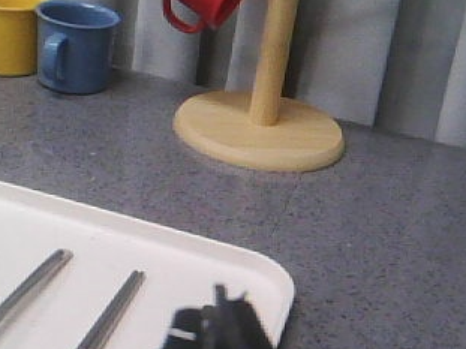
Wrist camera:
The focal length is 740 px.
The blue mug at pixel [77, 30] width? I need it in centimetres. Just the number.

6.7

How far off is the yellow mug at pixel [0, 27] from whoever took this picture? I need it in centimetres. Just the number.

66.6

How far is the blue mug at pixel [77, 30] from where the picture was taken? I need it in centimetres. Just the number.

63.6

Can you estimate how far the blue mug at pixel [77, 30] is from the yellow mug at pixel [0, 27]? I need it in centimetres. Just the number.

8.0

